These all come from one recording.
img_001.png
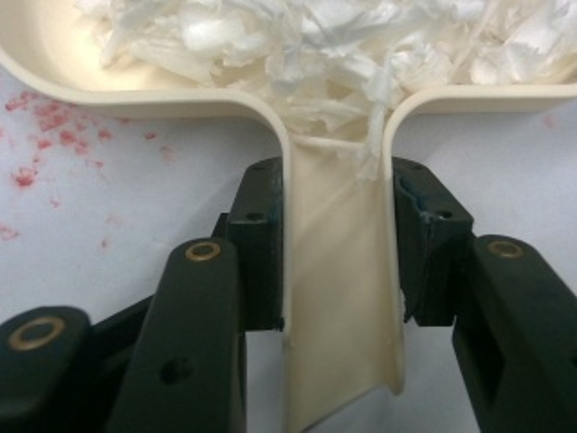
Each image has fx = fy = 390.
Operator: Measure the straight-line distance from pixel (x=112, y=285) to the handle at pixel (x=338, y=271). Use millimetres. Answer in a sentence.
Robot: distance from pixel (x=112, y=285) to the handle at pixel (x=338, y=271) is roughly 64 mm
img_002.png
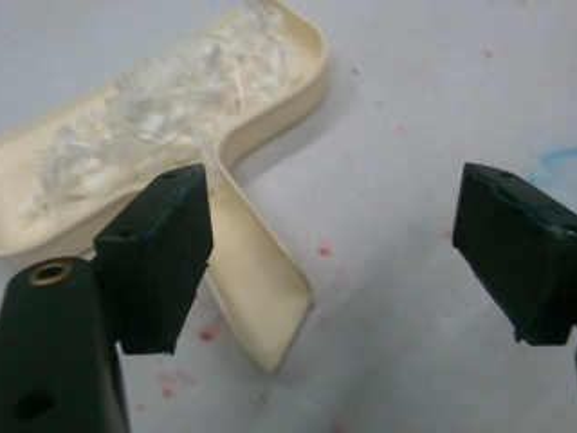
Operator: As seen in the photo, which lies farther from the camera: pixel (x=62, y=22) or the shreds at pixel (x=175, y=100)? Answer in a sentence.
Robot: Seen from the camera, of pixel (x=62, y=22) and the shreds at pixel (x=175, y=100) the further one is pixel (x=62, y=22).
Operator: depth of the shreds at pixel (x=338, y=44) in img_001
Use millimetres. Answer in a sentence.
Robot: The shreds at pixel (x=338, y=44) in img_001 appears at a camera distance of 85 mm.
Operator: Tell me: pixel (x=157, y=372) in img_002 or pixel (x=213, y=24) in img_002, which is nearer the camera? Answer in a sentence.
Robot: Of pixel (x=157, y=372) in img_002 and pixel (x=213, y=24) in img_002, the shallower in depth is pixel (x=157, y=372) in img_002.
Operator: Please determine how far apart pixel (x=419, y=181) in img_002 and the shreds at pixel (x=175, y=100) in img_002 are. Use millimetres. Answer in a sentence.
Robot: The real-world distance between pixel (x=419, y=181) in img_002 and the shreds at pixel (x=175, y=100) in img_002 is approximately 108 mm.
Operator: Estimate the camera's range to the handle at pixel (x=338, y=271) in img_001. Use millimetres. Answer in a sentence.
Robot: The handle at pixel (x=338, y=271) in img_001 appears at a camera distance of 90 mm.
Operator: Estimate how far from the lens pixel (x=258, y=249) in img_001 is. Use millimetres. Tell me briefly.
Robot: Pixel (x=258, y=249) in img_001 is at a depth of 63 mm.
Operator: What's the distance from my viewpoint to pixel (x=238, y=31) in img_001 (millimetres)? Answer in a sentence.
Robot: Along the camera's viewing axis, pixel (x=238, y=31) in img_001 is 92 mm out.
